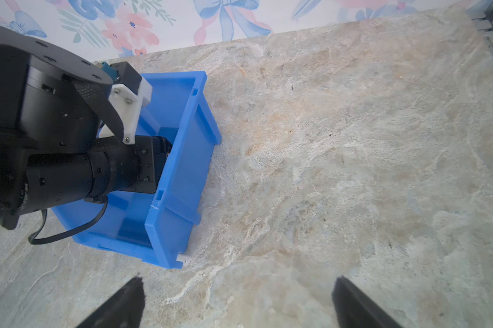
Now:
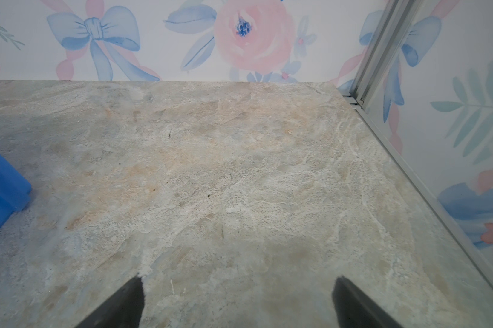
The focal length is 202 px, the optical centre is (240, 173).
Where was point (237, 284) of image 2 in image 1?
[355, 189]
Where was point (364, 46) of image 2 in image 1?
out of view
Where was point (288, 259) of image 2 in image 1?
[391, 178]
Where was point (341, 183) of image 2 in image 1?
[448, 124]
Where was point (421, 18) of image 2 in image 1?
out of view
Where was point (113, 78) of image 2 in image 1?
[233, 37]
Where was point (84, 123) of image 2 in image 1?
[229, 82]
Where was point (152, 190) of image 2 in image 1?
[289, 132]
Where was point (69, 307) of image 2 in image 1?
[263, 192]
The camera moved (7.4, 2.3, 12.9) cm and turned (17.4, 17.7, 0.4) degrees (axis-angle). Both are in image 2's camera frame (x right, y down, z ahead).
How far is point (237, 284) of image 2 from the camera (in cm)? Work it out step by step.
In image 1: (355, 189)
Lens distortion: small, but non-square pixels can throw off triangulation
Depth by eye: about 17.1 cm
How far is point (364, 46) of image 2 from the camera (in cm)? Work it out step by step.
In image 1: out of view, so can't triangulate
Depth by eye: about 38.6 cm
